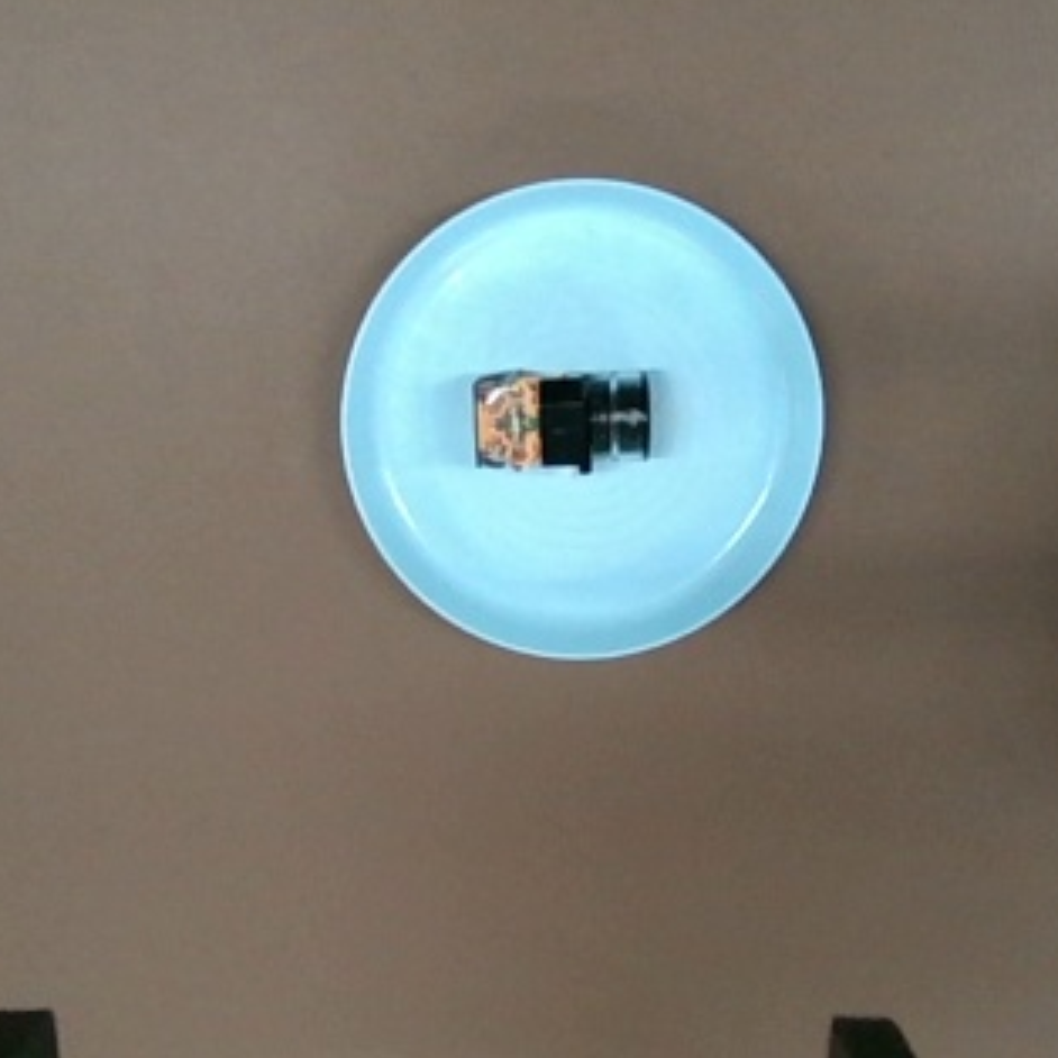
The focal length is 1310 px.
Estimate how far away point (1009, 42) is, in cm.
48.3
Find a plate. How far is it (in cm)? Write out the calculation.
Location: (584, 574)
Endpoints: (341, 419), (823, 419)
Size in the image = 823 - 341 = 482 px
Real size ≈ 18.7 cm
Distance = focal length * real size / size in the image = 1310 * 18.7 / 482 = 50.8 cm
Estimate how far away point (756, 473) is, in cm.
52.0
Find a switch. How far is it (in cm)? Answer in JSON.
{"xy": [554, 419], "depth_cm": 48.9}
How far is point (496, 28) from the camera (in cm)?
48.4
